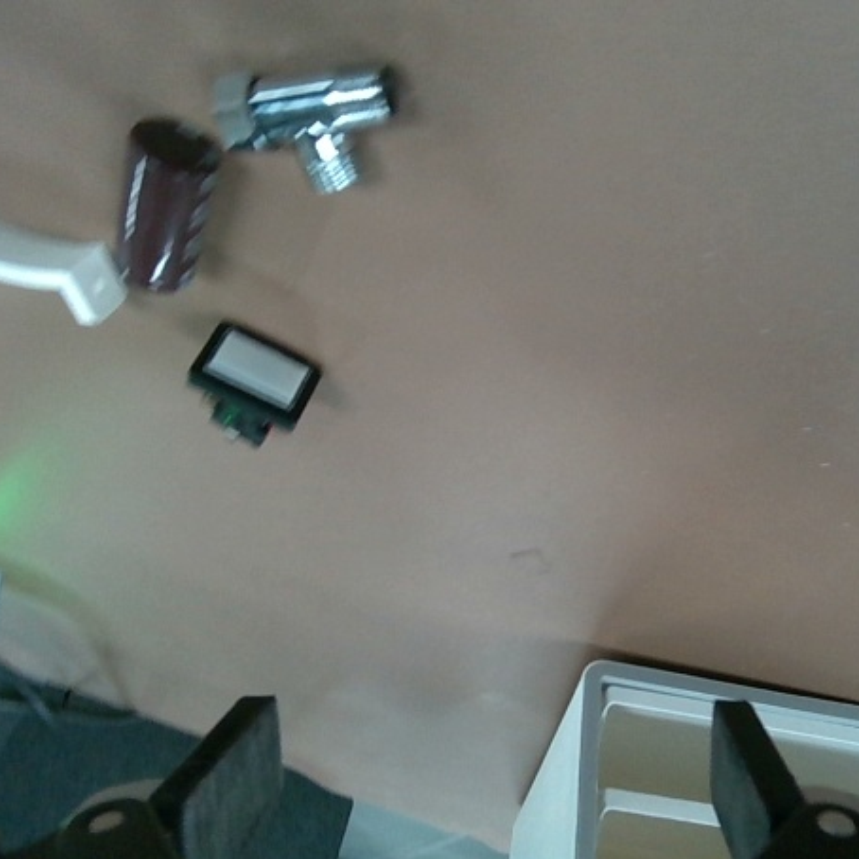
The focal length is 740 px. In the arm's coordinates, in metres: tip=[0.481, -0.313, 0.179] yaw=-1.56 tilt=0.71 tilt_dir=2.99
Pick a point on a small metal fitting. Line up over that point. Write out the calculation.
Small metal fitting: at (305, 112)
Spot straight below the gripper: (574, 288)
Gap right in the picture ≈ -0.088 m
Gap up in the picture ≈ 0.074 m
Picture right, in the arm's axes = (cos(yaw), sin(yaw)) = (cos(-1.56), sin(-1.56)) = (0.011, -1.000)
Picture up, in the arm's axes = (-sin(yaw), cos(yaw)) = (1.000, 0.011)
Move = gap right * picture right + gap up * picture up = -0.088 * (0.011, -1.000) + 0.074 * (1.000, 0.011) = (0.073, 0.089) m
New position = tip + move = (0.481, -0.313) + (0.073, 0.089) = (0.554, -0.224) m
Length of the move = sqrt(0.073^2 + 0.089^2) = 0.115 m
Lined up to begin with (within 0.02 m)? 0.115 >= 0.02, so no
